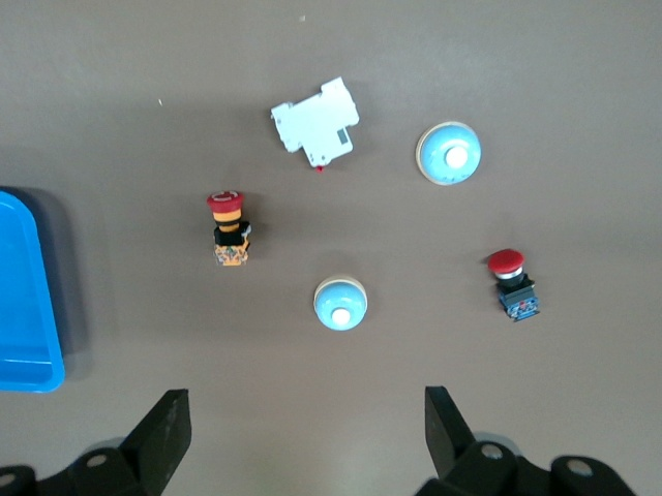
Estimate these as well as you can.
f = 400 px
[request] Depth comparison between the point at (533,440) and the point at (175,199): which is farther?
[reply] The point at (533,440)
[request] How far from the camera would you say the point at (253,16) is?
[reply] 38.3 cm
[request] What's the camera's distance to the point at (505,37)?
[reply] 38.5 cm
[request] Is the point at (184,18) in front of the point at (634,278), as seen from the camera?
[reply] Yes
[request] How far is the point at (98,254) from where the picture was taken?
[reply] 47.3 cm
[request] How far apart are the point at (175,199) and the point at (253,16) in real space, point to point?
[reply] 20.8 cm
